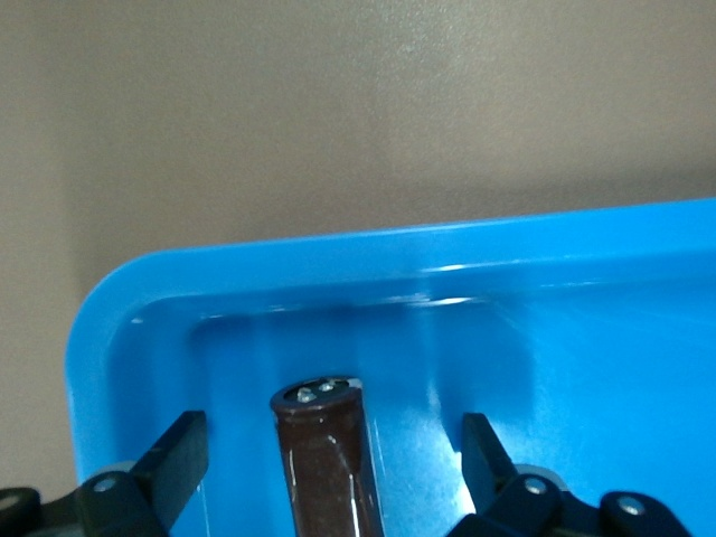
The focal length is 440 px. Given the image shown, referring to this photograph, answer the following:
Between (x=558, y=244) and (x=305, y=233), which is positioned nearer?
(x=558, y=244)

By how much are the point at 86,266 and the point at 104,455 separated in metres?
0.07

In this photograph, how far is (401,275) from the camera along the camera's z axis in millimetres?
118

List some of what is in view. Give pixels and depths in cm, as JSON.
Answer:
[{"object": "brown cylindrical capacitor", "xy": [327, 482], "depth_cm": 12.8}]

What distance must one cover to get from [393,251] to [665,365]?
0.10 meters

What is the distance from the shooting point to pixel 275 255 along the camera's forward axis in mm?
119

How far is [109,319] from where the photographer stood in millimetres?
123

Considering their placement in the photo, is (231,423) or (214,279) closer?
(214,279)

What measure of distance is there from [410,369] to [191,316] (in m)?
0.07

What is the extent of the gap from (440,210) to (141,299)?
97 millimetres

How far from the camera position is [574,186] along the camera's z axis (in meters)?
0.14

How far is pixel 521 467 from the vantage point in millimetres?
147

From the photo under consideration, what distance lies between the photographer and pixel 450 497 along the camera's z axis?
15.2 centimetres

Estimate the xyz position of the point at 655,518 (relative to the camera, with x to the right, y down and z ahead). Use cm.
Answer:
(6.3, 5.2, 9.2)

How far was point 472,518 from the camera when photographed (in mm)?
86

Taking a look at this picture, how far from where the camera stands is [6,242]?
6.21 inches

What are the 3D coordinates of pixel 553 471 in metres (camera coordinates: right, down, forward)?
(0.066, 0.068, 0.148)

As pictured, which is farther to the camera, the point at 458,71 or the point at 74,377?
the point at 458,71
